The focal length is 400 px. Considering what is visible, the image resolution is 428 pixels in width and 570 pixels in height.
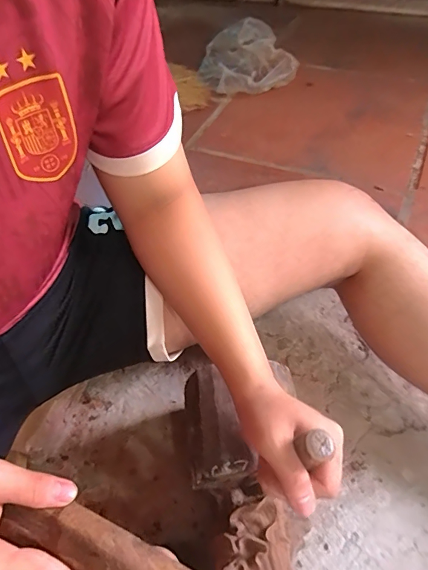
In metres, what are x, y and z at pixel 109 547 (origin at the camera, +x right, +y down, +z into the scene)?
(-0.072, 0.180, 0.278)

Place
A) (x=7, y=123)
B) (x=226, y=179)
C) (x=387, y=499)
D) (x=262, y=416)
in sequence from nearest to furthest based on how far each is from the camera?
(x=7, y=123)
(x=262, y=416)
(x=387, y=499)
(x=226, y=179)

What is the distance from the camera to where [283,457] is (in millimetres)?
300

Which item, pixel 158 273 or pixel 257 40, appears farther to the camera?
pixel 257 40

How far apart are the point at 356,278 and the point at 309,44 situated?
1.229 metres

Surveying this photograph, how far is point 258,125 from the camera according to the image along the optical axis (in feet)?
3.299

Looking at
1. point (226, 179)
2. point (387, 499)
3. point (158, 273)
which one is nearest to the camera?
point (158, 273)

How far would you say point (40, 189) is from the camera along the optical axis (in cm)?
29.2

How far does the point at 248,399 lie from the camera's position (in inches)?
13.71

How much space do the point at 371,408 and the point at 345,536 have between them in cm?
16.1

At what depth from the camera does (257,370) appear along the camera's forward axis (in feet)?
1.194

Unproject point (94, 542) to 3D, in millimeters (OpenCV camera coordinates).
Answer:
(-82, 178, 279)

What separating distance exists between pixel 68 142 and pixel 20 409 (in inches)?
11.54

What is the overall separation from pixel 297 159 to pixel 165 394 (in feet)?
2.016

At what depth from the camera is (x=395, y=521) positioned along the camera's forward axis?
447 millimetres

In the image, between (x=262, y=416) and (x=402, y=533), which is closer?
(x=262, y=416)

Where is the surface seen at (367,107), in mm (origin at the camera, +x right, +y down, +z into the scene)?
(388, -449, 1021)

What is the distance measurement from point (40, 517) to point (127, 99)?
318 mm

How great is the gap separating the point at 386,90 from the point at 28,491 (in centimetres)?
117.6

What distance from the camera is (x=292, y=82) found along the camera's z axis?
1101 millimetres

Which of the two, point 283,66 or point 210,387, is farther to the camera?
point 283,66

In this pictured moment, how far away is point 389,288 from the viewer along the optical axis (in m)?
0.472

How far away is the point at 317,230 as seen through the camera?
0.488 meters
